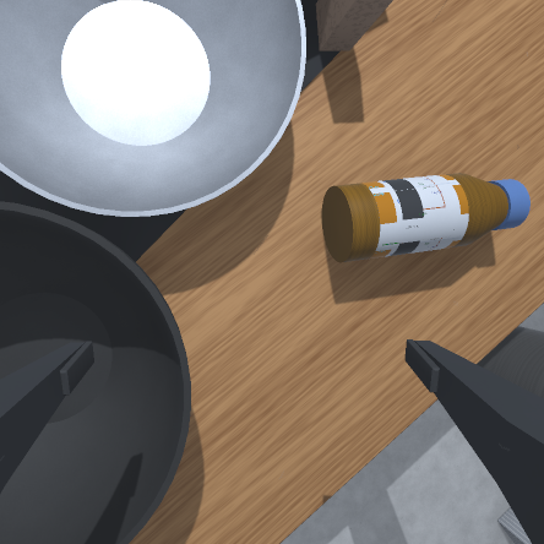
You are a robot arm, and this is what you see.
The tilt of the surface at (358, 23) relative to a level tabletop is 90°.
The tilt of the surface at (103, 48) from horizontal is 0°.
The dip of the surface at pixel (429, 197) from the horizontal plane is 22°.
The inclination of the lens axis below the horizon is 76°.
